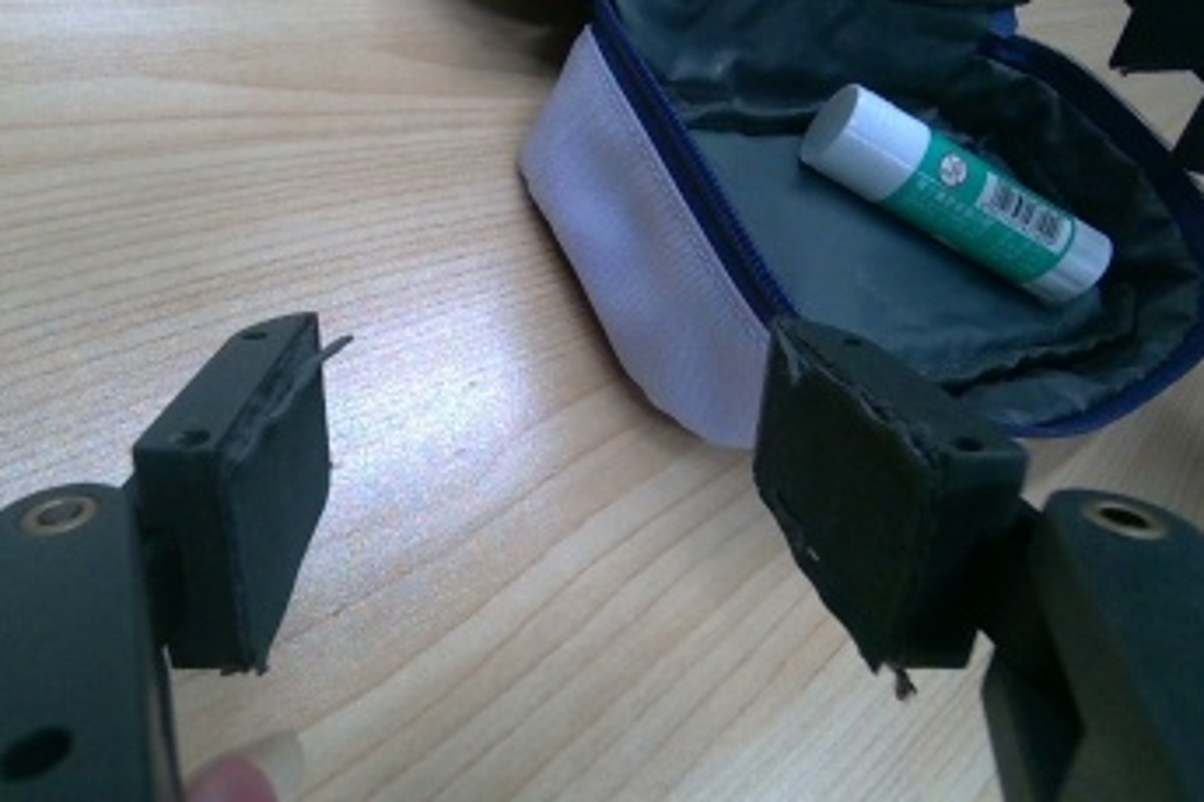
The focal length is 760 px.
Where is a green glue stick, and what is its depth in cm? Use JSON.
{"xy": [869, 145], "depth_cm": 21.7}
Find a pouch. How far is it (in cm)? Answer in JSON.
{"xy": [715, 239], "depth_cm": 14.5}
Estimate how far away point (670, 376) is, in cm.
16.0
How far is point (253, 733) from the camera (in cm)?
11.8
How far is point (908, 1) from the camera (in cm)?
24.1
